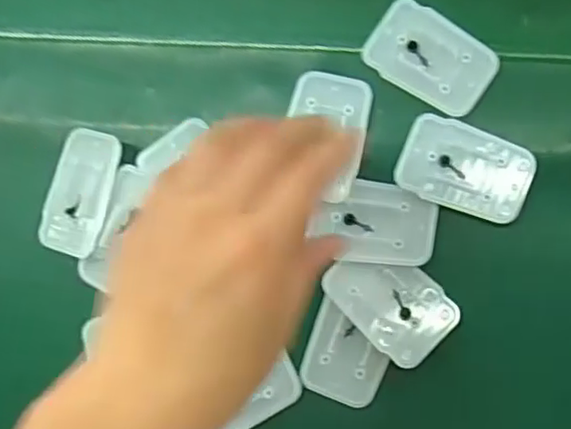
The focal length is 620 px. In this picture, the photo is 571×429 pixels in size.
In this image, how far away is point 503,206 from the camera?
0.309 metres

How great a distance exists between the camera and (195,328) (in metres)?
0.224

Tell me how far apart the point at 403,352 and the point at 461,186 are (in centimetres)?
9.4

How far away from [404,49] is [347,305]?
143mm

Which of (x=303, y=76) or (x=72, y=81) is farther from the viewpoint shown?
(x=72, y=81)

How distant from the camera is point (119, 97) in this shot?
0.393 m

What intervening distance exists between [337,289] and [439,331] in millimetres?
60

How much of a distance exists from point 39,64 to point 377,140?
8.00 inches

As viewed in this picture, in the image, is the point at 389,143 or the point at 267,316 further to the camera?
the point at 389,143

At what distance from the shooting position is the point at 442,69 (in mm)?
331

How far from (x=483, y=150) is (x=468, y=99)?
0.097ft

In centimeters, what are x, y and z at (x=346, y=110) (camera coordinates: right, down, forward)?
(3.5, -5.6, 34.3)

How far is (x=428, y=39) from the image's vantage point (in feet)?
1.099

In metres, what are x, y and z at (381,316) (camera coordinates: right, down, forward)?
(0.051, 0.055, 0.324)

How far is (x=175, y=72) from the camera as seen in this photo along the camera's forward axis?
1.258ft

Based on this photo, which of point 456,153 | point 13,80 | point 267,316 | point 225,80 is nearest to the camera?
point 267,316

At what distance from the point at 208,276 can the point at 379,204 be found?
0.442 feet

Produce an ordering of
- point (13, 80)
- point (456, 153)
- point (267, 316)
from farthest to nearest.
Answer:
point (13, 80) > point (456, 153) > point (267, 316)

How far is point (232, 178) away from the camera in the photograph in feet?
0.811

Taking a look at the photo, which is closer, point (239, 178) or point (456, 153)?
point (239, 178)

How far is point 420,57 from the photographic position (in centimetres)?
33.6

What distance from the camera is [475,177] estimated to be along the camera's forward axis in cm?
31.7

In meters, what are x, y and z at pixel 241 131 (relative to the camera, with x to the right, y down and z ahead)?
(-0.015, -0.033, 0.265)
